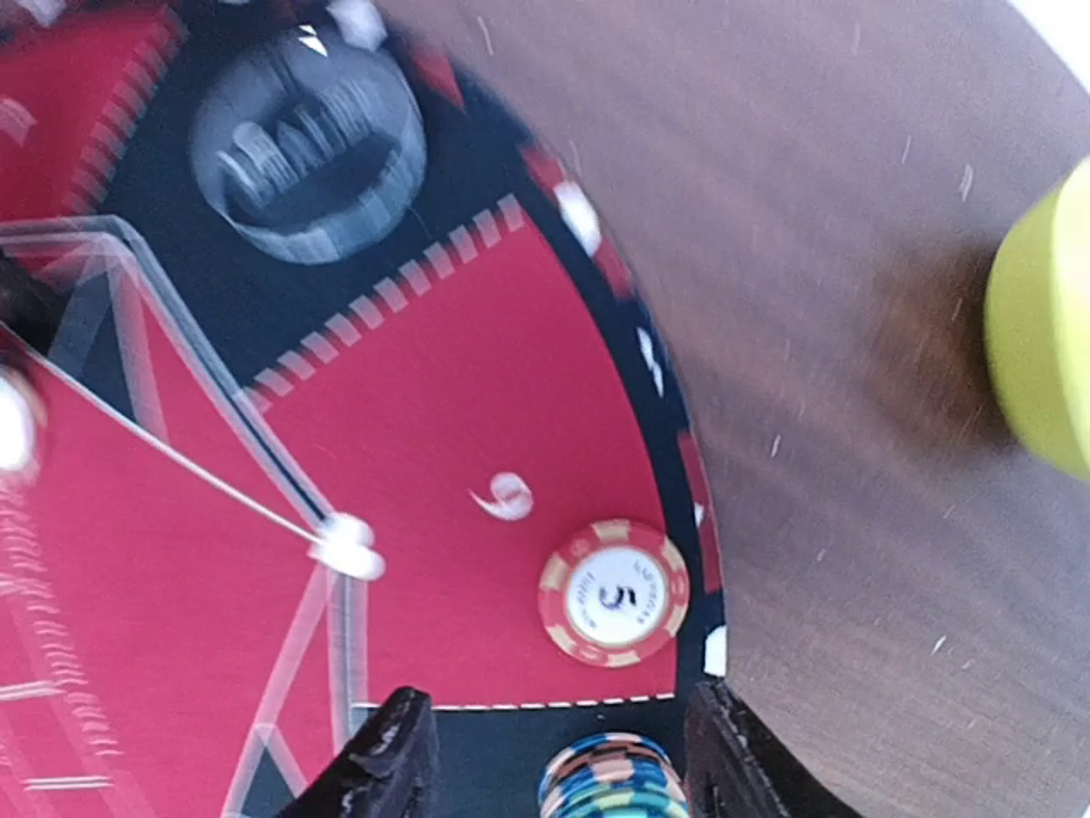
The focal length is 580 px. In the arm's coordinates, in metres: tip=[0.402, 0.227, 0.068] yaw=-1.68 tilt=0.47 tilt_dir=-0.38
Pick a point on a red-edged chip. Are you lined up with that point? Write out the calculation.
Red-edged chip: pixel (615, 587)
Spot straight below the gripper: (534, 623)
Gap right in the picture: about 0.021 m
Gap up in the picture: about 0.009 m
Picture right, in the arm's axes = (cos(yaw), sin(yaw)) = (cos(-1.68), sin(-1.68)) = (-0.109, -0.994)
Picture up, in the arm's axes = (-sin(yaw), cos(yaw)) = (0.994, -0.109)
Move = gap right * picture right + gap up * picture up = 0.021 * (-0.109, -0.994) + 0.009 * (0.994, -0.109) = (0.007, -0.022) m
Target = tip + move = (0.402, 0.227) + (0.007, -0.022) = (0.409, 0.205) m
Length of the move = sqrt(0.007^2 + (-0.022)^2) = 0.023 m
Lined up (within 0.02 m)? 0.023 >= 0.02, so no
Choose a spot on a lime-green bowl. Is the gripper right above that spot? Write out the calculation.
Lime-green bowl: pixel (1039, 288)
Spot straight below the gripper: (534, 623)
Gap right in the picture: about 0.143 m
Gap up in the picture: about 0.086 m
Picture right, in the arm's axes = (cos(yaw), sin(yaw)) = (cos(-1.68), sin(-1.68)) = (-0.109, -0.994)
Picture up, in the arm's axes = (-sin(yaw), cos(yaw)) = (0.994, -0.109)
Move = gap right * picture right + gap up * picture up = 0.143 * (-0.109, -0.994) + 0.086 * (0.994, -0.109) = (0.070, -0.152) m
Target = tip + move = (0.402, 0.227) + (0.070, -0.152) = (0.472, 0.075) m
Length of the move = sqrt(0.070^2 + (-0.152)^2) = 0.167 m
Lined up (within 0.02 m)? 0.167 >= 0.02, so no
